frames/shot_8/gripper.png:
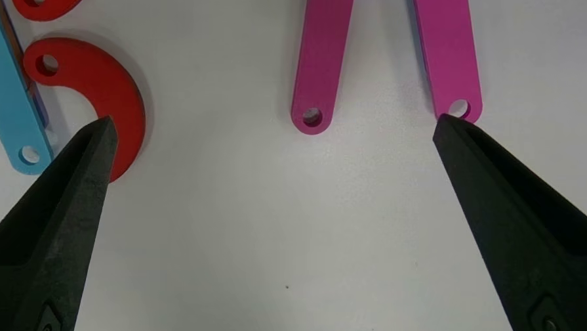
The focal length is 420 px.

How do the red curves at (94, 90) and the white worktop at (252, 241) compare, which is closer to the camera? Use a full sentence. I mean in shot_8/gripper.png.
Between the red curves at (94, 90) and the white worktop at (252, 241), the one more in the foreground is the red curves.

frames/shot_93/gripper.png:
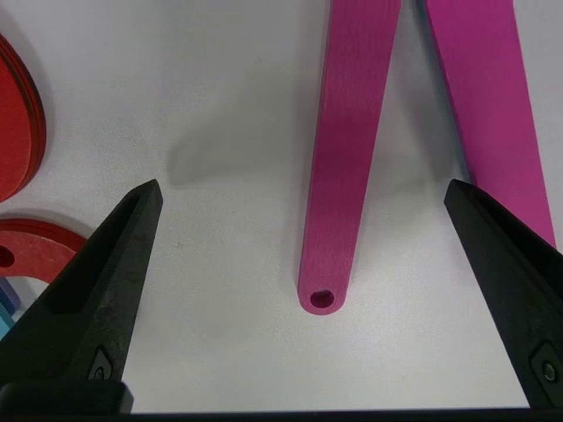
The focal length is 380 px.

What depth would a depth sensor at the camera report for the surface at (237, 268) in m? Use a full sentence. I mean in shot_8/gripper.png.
Judging by eye, the surface at (237, 268) is 0.228 meters from the camera.

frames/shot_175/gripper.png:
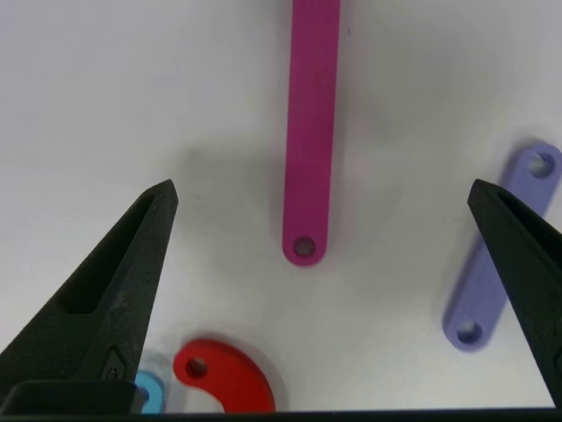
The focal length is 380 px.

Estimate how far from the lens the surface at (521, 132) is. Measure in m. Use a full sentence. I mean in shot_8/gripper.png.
The estimated depth of the surface at (521, 132) from the camera is 0.210 meters.

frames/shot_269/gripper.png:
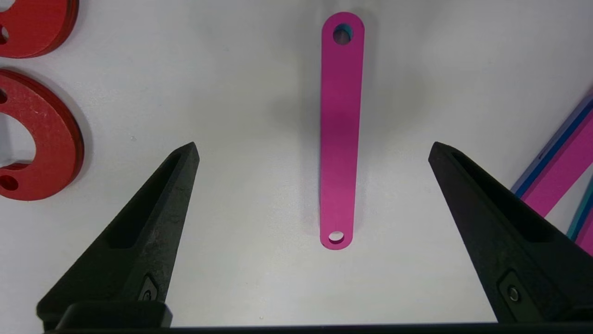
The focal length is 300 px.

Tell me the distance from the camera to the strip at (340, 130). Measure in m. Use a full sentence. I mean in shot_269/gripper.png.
The distance from the camera to the strip at (340, 130) is 0.157 meters.

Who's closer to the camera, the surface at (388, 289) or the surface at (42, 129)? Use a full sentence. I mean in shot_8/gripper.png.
Of the two, the surface at (388, 289) and the surface at (42, 129), the one nearest the camera is the surface at (42, 129).

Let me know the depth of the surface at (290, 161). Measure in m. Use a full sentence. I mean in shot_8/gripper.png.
Relative to the camera, the surface at (290, 161) sits at a depth of 0.206 meters.

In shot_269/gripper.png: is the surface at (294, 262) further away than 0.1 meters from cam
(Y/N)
Y.

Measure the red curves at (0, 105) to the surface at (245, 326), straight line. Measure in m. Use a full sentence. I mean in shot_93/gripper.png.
A string stretched from the red curves at (0, 105) to the surface at (245, 326) would measure 0.116 meters.

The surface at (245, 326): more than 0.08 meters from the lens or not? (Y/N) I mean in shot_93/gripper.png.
Y.

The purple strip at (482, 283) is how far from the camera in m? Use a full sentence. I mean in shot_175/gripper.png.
The estimated depth of the purple strip at (482, 283) from the camera is 0.148 meters.

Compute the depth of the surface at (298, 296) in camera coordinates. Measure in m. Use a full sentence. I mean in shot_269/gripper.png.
The surface at (298, 296) lies at roughly 0.212 meters from the camera.

